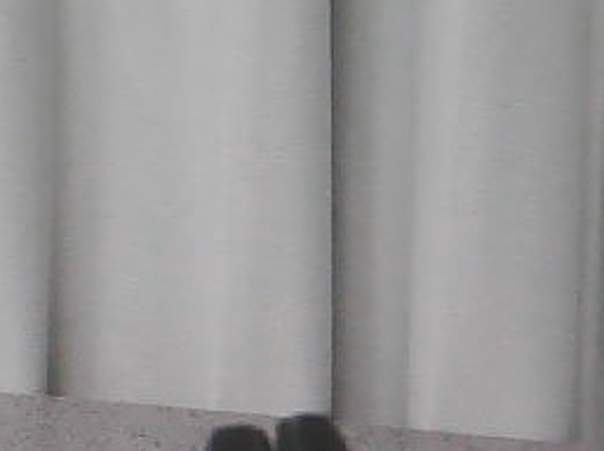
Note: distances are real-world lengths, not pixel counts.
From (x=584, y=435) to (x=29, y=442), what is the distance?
12.59 inches

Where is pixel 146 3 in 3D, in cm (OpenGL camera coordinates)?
(-8.9, 12.7, -65.5)

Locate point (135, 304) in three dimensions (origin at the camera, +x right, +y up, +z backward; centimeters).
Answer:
(-10.0, -4.7, -68.9)

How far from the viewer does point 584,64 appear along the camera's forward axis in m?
0.636

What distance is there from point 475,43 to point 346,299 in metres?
0.166

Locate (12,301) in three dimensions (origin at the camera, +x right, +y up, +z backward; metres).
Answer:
(-0.168, -0.044, -0.668)

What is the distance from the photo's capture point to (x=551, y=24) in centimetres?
62.1

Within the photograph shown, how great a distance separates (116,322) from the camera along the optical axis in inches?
27.39

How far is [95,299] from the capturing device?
27.41 inches

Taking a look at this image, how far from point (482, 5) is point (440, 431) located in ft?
0.788

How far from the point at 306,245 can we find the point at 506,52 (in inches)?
6.00

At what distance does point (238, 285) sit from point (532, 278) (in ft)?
0.541

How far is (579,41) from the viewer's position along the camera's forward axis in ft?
2.068

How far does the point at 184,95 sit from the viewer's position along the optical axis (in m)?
0.656

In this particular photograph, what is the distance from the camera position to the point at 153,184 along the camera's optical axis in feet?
2.210

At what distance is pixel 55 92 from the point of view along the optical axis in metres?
0.665

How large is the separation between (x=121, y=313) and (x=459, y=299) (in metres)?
0.203

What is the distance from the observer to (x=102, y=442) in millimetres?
619
